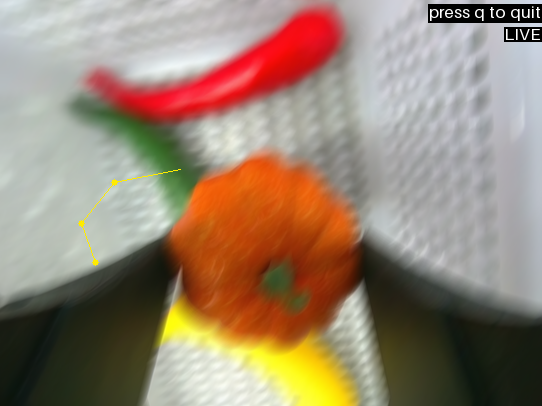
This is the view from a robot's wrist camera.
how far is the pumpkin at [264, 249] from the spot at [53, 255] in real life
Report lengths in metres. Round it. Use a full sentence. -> Taking depth into account, the spot at [53, 255] and the pumpkin at [264, 249] are 0.15 m apart.
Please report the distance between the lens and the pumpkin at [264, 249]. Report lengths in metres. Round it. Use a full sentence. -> In this image, the depth of the pumpkin at [264, 249] is roughly 0.12 m.
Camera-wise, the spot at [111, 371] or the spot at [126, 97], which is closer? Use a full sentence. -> Comparing how far the spot at [111, 371] and the spot at [126, 97] are from the camera, the nearer is the spot at [111, 371].
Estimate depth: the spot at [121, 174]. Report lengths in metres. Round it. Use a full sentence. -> Looking through the camera, the spot at [121, 174] is about 0.23 m away.
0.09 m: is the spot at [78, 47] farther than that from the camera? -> Yes.
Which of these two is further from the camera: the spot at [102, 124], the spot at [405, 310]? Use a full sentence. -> Depth comparison of the spot at [102, 124] and the spot at [405, 310]: the farther is the spot at [102, 124].
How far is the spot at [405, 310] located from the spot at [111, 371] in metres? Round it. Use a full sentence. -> Measured in 3D, the distance from the spot at [405, 310] to the spot at [111, 371] is 0.08 m.
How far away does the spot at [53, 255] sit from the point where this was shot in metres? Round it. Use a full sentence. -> Seen from the camera, the spot at [53, 255] lies at a depth of 0.20 m.
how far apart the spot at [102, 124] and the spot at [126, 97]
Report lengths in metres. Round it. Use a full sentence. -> Between the spot at [102, 124] and the spot at [126, 97], the distance is 0.04 m.
